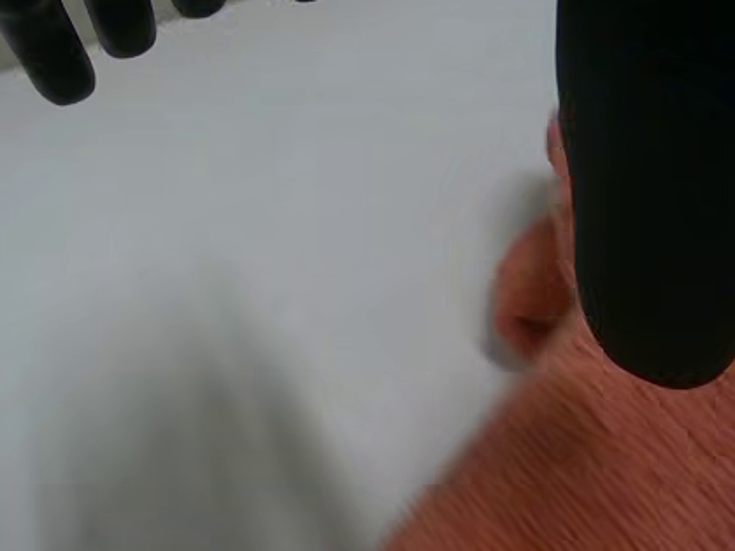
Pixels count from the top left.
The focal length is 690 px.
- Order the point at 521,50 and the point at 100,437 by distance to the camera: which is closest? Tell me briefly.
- That would be the point at 100,437.
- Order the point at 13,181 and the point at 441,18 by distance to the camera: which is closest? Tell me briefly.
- That would be the point at 13,181.
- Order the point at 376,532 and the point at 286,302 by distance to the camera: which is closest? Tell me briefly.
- That would be the point at 376,532.
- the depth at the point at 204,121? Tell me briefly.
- Looks like 48.3 cm.
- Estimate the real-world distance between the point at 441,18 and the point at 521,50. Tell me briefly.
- Around 11.3 cm.
